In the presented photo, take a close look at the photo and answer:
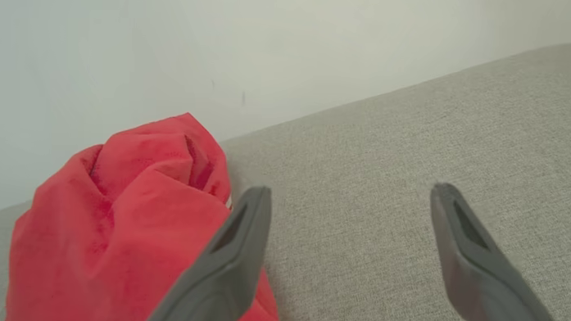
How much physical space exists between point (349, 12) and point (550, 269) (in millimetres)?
486

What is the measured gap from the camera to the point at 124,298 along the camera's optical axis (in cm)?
20.2

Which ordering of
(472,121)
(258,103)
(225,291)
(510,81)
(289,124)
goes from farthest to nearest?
1. (258,103)
2. (289,124)
3. (510,81)
4. (472,121)
5. (225,291)

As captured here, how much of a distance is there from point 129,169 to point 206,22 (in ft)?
1.26

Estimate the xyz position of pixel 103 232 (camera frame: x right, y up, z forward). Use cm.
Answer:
(-9.7, -3.9, 23.7)

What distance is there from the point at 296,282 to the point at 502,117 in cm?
22.3

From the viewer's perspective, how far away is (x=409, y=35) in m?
0.59

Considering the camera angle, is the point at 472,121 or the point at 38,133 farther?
the point at 38,133

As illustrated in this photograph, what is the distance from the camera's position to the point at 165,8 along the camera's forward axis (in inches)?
24.03

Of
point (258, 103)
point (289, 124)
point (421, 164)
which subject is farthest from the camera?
point (258, 103)

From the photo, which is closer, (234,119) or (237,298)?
(237,298)

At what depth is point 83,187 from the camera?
0.26m

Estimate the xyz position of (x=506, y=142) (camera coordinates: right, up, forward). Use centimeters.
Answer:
(16.8, 1.5, 28.1)

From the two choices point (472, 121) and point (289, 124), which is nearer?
point (472, 121)

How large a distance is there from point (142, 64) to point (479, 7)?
503mm

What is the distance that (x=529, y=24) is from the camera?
0.56m

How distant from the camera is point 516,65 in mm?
416

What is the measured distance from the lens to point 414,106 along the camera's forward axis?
1.290 feet

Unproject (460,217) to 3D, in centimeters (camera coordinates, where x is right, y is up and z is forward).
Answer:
(4.2, -1.4, 9.0)

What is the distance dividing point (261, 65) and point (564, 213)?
1.630ft

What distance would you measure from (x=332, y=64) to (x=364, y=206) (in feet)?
1.27

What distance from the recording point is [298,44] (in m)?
0.61

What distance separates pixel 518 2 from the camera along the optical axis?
21.57 inches
